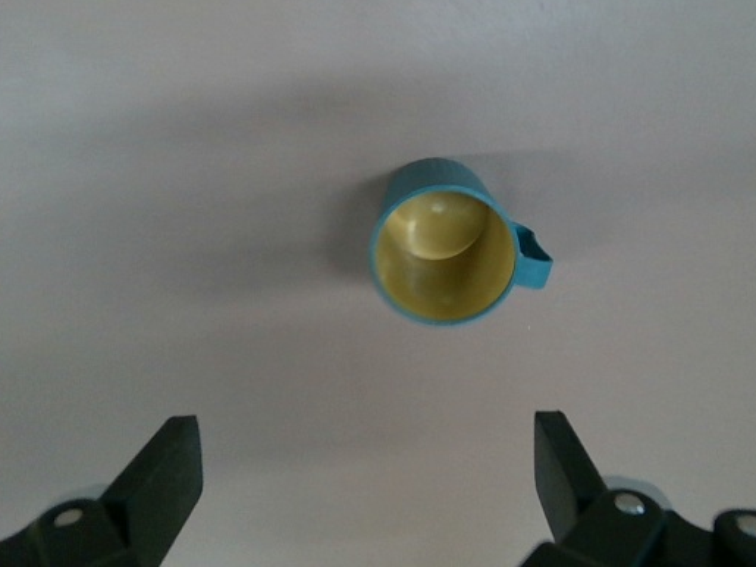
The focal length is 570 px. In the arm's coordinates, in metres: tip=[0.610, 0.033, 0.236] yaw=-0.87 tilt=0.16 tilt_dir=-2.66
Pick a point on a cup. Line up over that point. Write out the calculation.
Cup: at (445, 241)
Spot straight below the gripper: (398, 210)
Error right in the picture ≈ 0.032 m
Error up in the picture ≈ -0.022 m
Picture right, in the arm's axes = (cos(yaw), sin(yaw)) = (cos(-0.87), sin(-0.87)) = (0.645, -0.764)
Picture up, in the arm's axes = (-sin(yaw), cos(yaw)) = (0.764, 0.645)
Move = error right × picture right + error up × picture up = 0.032 × (0.645, -0.764) + (-0.022) × (0.764, 0.645) = (0.004, -0.039) m
New position = tip + move = (0.610, 0.033) + (0.004, -0.039) = (0.614, -0.006) m
Distance to move = √(0.004² + (-0.039)²) = 0.039 m
Lined up to begin with (within 0.02 m)? 0.039 ≥ 0.02, so no
